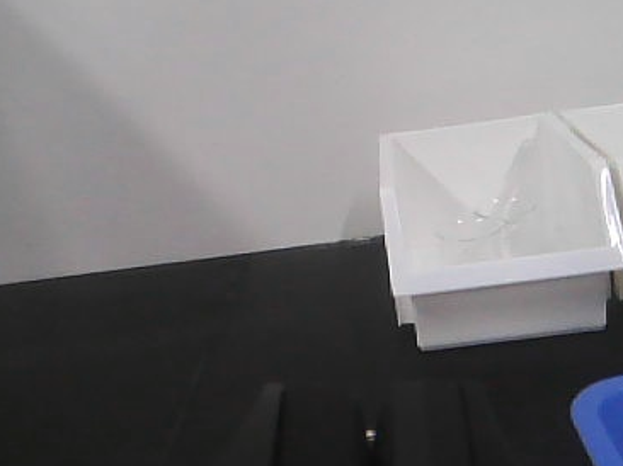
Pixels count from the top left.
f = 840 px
depth from camera for point (x=468, y=199) 732 mm
How far is point (x=176, y=267) from where the picture was taken? 821 mm
What's the camera's distance to point (x=465, y=7)? 744 mm
